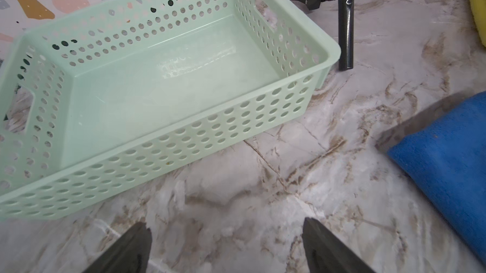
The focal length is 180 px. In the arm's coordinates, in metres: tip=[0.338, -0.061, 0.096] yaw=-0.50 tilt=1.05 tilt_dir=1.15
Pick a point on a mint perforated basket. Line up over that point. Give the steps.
Mint perforated basket: pixel (330, 56)
Where the gripper would land: (241, 236)
Error right in the image ≈ 0.084 m
Error up in the image ≈ 0.113 m
Image right, in the arm's axes = (cos(yaw), sin(yaw)) = (cos(-0.50), sin(-0.50)) = (0.878, -0.479)
Image up, in the arm's axes = (-sin(yaw), cos(yaw)) = (0.479, 0.878)
Move = error right × image right + error up × image up = 0.084 × (0.878, -0.479) + 0.113 × (0.479, 0.878) = (0.128, 0.059) m
New position = tip + move = (0.338, -0.061) + (0.128, 0.059) = (0.466, -0.002) m
Length of the move = √(0.128² + 0.059²) = 0.141 m
Already lined up (within 0.02 m)? 0.141 ≥ 0.02, so no
